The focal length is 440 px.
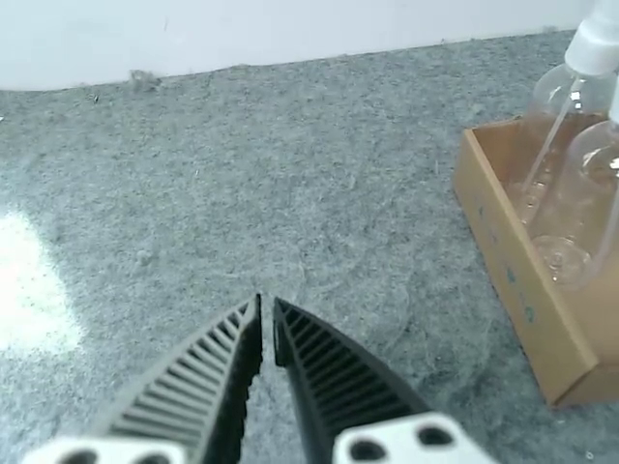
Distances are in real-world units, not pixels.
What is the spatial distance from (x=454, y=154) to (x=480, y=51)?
0.16 metres

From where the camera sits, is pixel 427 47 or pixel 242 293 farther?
pixel 427 47

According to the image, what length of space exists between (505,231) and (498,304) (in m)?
0.05

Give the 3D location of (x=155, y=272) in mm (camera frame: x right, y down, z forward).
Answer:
(-114, 26, 323)

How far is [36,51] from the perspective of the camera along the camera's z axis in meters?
0.48

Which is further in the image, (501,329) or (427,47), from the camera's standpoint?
(427,47)

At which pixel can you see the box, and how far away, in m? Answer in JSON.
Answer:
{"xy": [513, 280], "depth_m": 0.259}

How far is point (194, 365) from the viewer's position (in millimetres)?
96

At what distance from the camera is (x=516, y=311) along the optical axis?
10.21 inches

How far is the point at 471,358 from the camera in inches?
10.06

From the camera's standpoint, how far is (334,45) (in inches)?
18.89

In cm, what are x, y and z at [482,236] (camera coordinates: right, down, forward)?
(11.6, 0.0, 29.4)

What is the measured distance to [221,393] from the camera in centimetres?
8.9

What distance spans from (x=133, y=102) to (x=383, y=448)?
0.47 meters

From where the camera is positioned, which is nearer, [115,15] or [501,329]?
[501,329]

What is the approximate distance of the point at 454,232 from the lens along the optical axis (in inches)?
12.20

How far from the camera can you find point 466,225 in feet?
1.02

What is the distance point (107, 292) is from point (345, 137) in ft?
0.76
